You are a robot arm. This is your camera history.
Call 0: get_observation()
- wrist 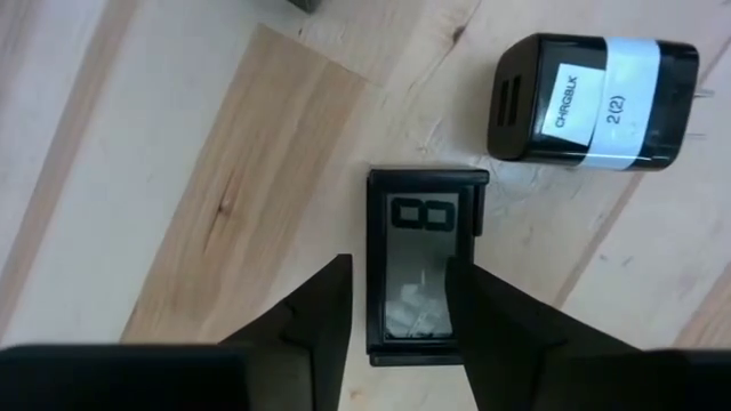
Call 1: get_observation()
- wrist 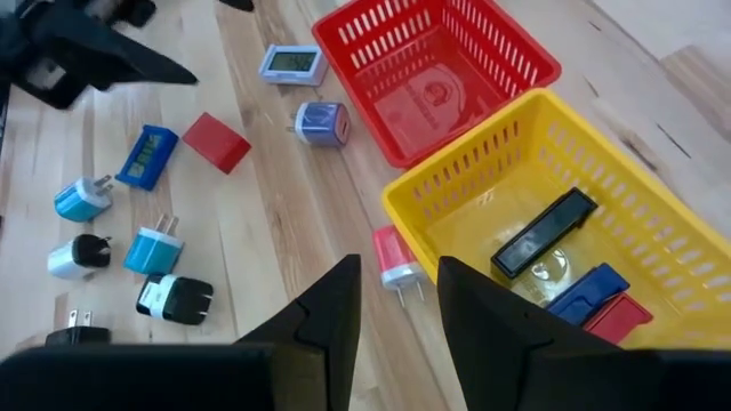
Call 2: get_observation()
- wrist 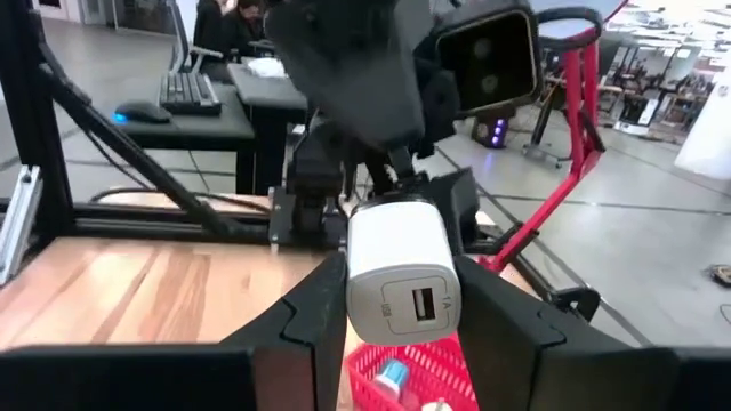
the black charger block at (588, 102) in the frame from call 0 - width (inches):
1.2
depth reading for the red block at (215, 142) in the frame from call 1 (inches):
13.1
